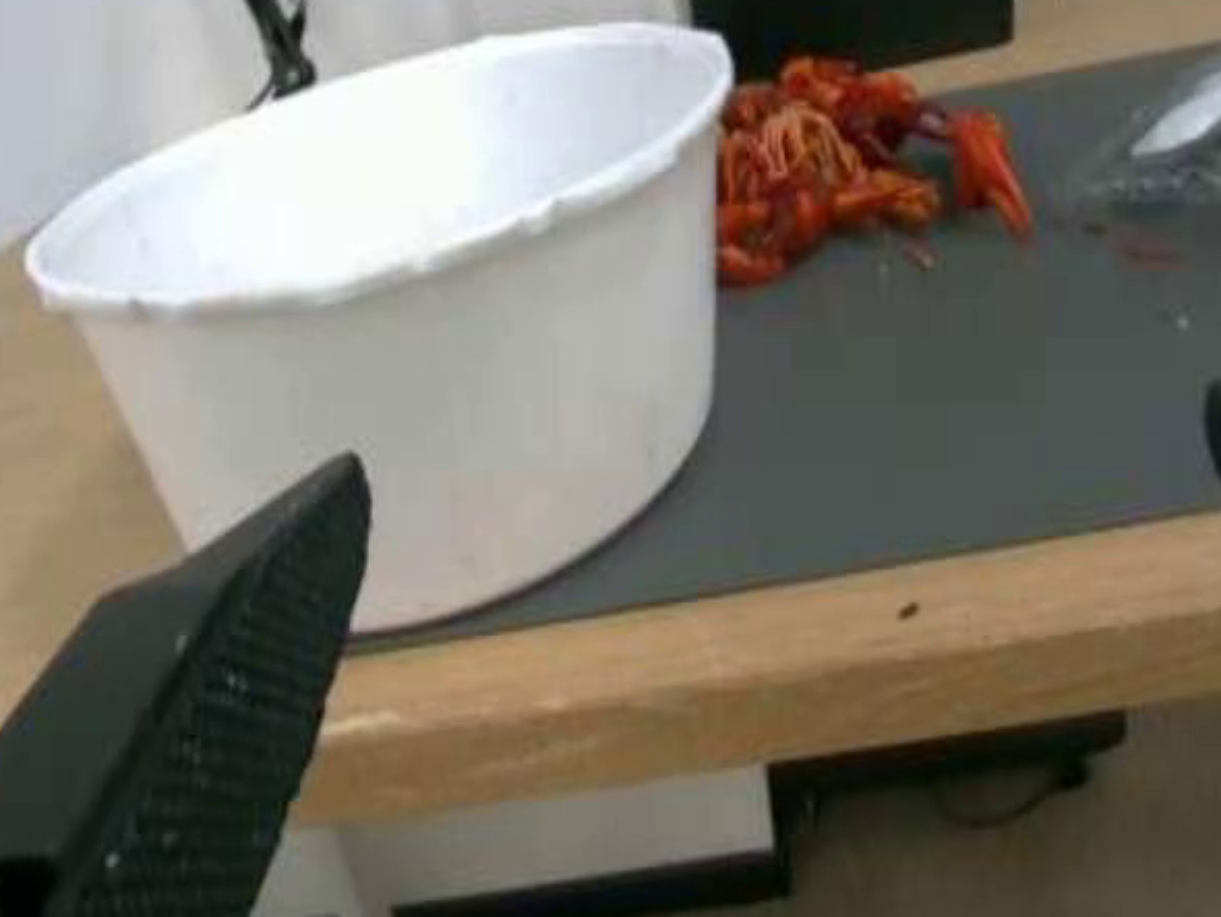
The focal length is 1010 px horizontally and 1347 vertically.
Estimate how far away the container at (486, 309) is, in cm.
27.2
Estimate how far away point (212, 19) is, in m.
0.85
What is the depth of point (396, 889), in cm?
112.7
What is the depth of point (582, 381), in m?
0.27
